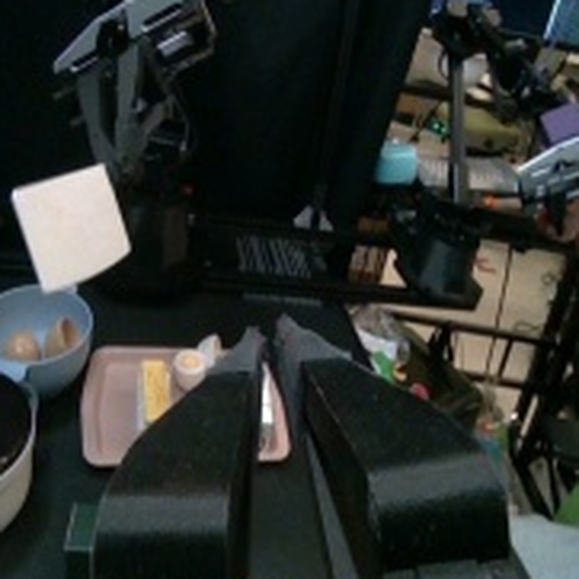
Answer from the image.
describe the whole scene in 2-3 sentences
Two dark gripper fingers reach over a black surface holding a pinkish tray with a yellow block-like item and some small pale pieces. To the left are a light blue bowl with brownish eggshell-like objects and part of a pale container with a dark interior. Behind them are another robot arm, a pale square panel, black framing and a cluttered area on the right.
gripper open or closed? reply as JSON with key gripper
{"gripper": "closed"}
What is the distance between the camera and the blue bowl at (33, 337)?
47.8 centimeters
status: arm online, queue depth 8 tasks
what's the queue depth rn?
8 tasks
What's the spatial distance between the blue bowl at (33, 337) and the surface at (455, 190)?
51.7 centimeters
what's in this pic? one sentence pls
A wrist-camera view of dark gripper fingers over a black work surface with a pink tray of small items, bowls on the left and robot hardware behind.
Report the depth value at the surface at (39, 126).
65.2 centimeters
